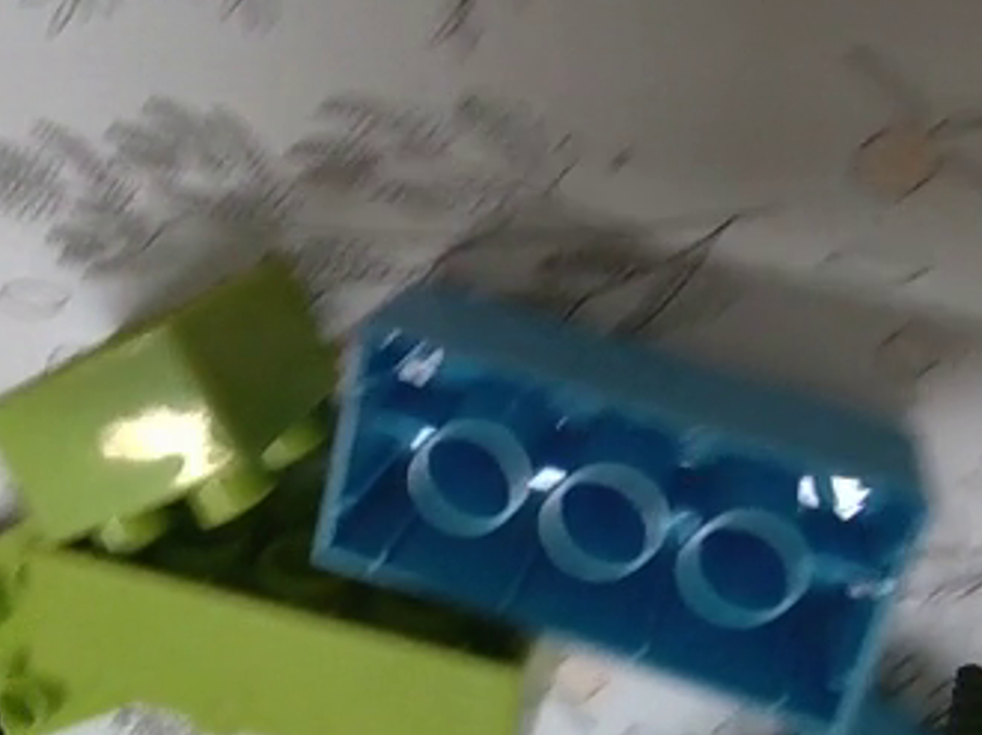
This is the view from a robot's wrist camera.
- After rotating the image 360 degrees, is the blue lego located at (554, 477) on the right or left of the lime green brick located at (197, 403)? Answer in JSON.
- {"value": "right"}
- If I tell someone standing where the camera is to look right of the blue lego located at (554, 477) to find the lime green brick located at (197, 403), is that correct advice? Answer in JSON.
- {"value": "no"}
